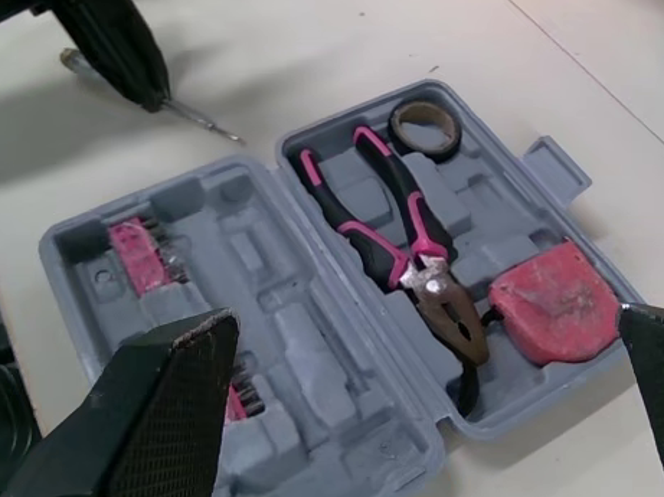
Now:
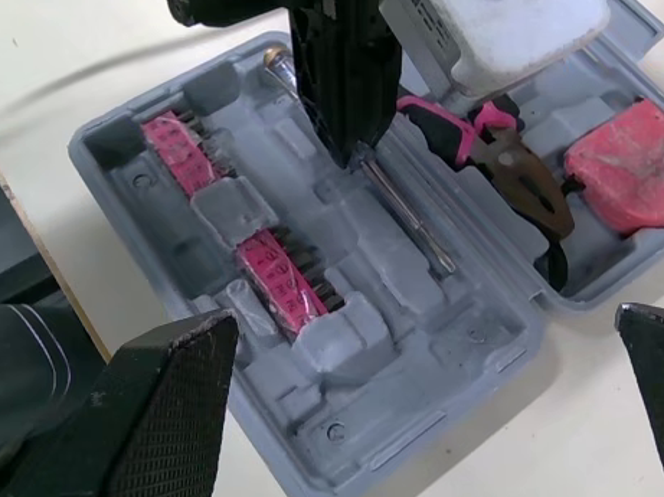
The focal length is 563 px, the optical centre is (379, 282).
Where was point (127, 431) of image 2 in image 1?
on the gripper
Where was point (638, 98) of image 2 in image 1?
[564, 239]
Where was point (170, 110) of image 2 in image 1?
[136, 217]
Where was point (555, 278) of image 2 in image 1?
[463, 403]
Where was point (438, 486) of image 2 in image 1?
out of view
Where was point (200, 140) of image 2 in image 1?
[158, 246]
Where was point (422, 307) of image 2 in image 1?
[334, 420]
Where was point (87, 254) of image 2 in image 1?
[42, 339]
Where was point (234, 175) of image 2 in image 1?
[183, 280]
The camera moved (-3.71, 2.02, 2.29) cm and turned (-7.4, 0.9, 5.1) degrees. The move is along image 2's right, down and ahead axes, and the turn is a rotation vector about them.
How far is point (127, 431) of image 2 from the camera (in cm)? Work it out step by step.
Match in image 1: it moves with the camera, so can't triangulate
Depth ~ 6.1 cm
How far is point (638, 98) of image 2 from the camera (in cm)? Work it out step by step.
Match in image 1: (564, 239)
Lens distortion: small
With the camera's turn undone = (564, 239) rotated by (7.4, -0.9, -5.1) degrees = (550, 149)
Shift in x = 550 - 638 = -88 px
Pixels from centre = 550 - 379 = 171 px
Depth = (focal length * move right - pixels from centre * move ahead) / shift = (563 * (-3.71) - 171 * 2.29) / (-88) = (-2088.73 - 391.59) / (-88) = -2480.32 / (-88) = 28.2 cm
